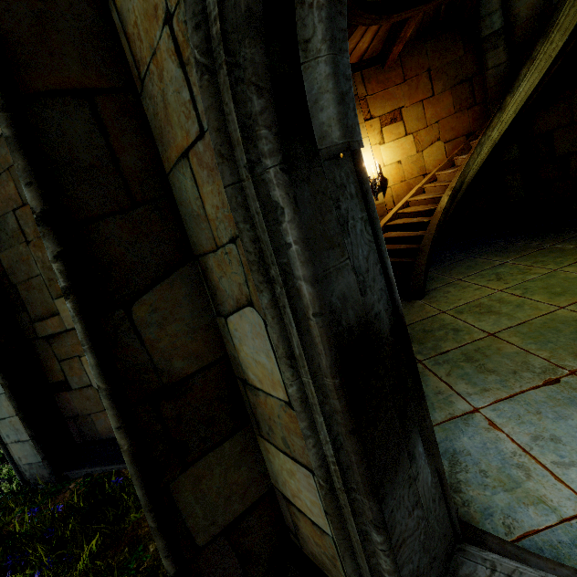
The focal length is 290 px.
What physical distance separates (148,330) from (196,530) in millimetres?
1318

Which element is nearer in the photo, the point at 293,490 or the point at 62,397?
the point at 293,490

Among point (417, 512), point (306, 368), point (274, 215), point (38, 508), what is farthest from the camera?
point (38, 508)

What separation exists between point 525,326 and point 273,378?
14.2 feet

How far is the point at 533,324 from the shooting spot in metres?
4.13

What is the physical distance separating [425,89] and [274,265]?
944 centimetres

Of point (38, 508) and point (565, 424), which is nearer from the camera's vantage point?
point (565, 424)

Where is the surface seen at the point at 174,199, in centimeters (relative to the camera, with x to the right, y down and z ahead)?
(-67, -52, 171)

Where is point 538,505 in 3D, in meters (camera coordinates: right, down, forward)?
(1.84, 1.60, 2.16)

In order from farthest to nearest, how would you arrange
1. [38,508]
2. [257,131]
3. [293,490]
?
1. [38,508]
2. [293,490]
3. [257,131]

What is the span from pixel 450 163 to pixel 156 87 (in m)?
8.63

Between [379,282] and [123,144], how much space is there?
1.52 metres

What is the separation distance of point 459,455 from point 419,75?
29.9 feet

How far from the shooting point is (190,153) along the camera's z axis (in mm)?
1397

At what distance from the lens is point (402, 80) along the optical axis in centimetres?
797

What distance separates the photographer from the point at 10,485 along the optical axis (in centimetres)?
464

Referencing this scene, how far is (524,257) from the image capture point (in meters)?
6.35

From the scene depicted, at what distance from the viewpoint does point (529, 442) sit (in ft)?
8.56

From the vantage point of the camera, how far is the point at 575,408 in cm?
276

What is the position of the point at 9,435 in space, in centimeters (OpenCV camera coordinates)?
(-403, 211, 421)

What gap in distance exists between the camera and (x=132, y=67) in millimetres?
1549

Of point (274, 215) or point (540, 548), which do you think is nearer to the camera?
point (274, 215)

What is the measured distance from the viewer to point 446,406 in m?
3.29
